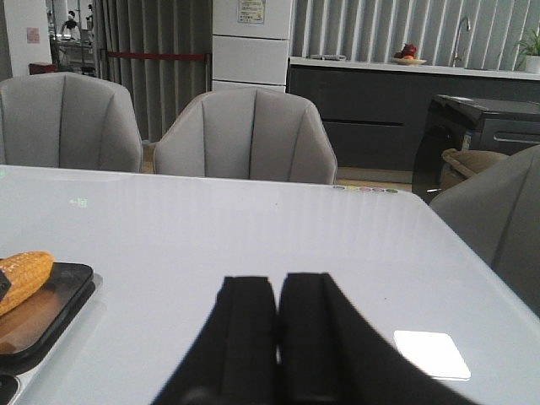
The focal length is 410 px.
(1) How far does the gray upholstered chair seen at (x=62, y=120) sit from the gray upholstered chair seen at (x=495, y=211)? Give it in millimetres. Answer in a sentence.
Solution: I get 1078mm.
